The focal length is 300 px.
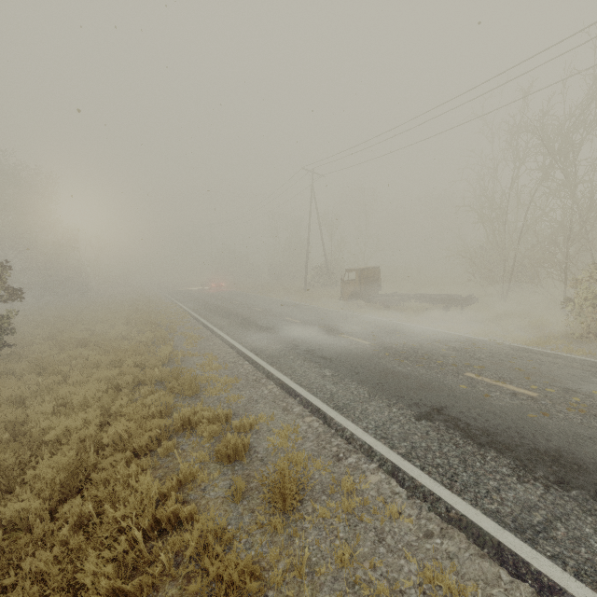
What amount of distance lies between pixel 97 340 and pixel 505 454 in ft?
50.4

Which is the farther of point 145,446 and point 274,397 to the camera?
point 274,397

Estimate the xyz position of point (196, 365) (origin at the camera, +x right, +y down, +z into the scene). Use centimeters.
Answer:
(-349, 228, 1020)

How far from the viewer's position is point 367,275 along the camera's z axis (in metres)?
19.6

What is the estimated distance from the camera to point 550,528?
10.9ft

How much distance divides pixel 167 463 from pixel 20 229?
32409 millimetres

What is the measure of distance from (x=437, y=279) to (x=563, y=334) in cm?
2157

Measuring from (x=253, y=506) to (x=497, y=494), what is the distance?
3.22m

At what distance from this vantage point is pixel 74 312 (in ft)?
79.2

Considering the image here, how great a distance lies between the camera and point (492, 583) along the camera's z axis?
117 inches

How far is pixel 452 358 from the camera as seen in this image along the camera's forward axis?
8.46 metres

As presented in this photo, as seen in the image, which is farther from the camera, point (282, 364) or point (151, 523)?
point (282, 364)

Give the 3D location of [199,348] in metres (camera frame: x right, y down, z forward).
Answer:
(-4.10, 2.06, 12.32)

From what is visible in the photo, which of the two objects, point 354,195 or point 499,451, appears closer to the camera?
point 499,451

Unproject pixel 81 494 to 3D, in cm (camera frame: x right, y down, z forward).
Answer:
(-351, 318, 483)

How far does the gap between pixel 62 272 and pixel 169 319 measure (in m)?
27.6

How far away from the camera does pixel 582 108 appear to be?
13.3 metres

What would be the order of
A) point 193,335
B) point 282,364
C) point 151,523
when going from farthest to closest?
point 193,335 > point 282,364 > point 151,523

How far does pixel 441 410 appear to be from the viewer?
19.1 ft

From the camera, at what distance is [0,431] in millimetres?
6098

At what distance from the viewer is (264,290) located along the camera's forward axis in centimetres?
3475

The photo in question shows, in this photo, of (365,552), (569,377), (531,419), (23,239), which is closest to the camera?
(365,552)
